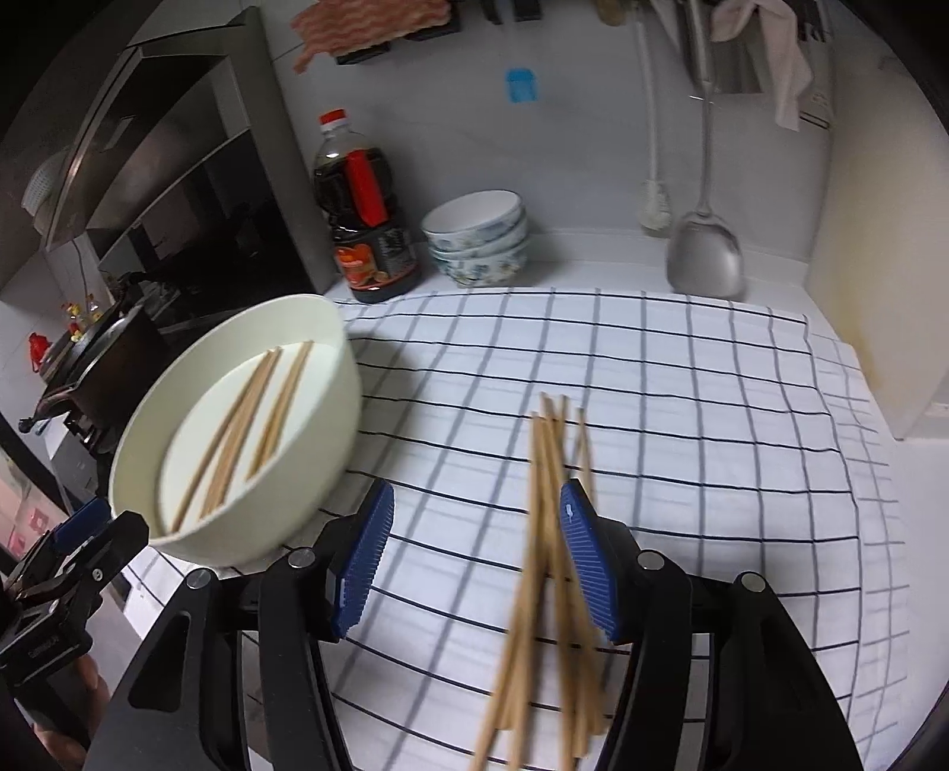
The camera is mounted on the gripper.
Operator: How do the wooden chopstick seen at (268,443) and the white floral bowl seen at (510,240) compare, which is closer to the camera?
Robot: The wooden chopstick
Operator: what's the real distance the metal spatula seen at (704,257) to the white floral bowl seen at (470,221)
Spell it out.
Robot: Twenty-five centimetres
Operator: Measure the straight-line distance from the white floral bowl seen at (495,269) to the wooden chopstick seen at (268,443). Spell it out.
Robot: Twenty-eight centimetres
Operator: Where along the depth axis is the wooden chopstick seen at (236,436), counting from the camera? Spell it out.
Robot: Twenty-eight centimetres
